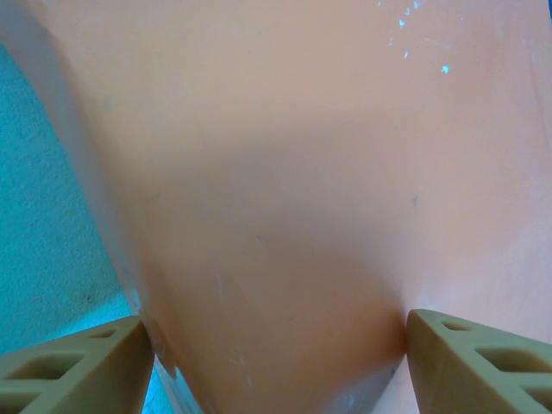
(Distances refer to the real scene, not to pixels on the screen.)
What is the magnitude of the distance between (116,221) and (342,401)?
0.090m

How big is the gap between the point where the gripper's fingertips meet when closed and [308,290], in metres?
0.017

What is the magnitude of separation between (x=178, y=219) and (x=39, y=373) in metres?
0.048

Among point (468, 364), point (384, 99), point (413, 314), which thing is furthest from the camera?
point (384, 99)

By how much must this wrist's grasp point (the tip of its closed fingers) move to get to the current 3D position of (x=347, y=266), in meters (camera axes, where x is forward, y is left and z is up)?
(0.014, -0.023, 0.015)

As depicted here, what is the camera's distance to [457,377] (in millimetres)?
67

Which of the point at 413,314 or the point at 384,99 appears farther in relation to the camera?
the point at 384,99

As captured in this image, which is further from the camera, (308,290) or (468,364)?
(308,290)

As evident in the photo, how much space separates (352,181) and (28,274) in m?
0.101

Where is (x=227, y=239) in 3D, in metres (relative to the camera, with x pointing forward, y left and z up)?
(0.100, 0.013, -0.010)

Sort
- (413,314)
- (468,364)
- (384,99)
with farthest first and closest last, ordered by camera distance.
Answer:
(384,99), (413,314), (468,364)

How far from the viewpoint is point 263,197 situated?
10.2 cm

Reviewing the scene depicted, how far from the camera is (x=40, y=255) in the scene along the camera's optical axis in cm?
9.7

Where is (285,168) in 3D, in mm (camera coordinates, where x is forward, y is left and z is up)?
(104, -4, 11)

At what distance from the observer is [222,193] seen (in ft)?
0.329

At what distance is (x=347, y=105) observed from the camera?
0.109 meters

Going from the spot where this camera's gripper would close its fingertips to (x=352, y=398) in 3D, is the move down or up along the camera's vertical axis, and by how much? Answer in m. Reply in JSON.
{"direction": "down", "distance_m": 0.028}

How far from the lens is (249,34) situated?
0.103 metres

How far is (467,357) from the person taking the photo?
0.215 feet

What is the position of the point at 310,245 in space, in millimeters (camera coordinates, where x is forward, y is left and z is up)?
(105, -12, -13)

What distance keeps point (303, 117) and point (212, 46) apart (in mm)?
35

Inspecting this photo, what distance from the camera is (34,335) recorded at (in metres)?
0.098

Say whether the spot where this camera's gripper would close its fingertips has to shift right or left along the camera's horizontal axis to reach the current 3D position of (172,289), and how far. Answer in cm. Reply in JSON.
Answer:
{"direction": "left", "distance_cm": 3.0}

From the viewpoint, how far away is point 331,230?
0.350ft

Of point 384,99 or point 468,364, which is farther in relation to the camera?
point 384,99

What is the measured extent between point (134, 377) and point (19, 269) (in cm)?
4.7

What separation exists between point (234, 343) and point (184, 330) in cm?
1.5
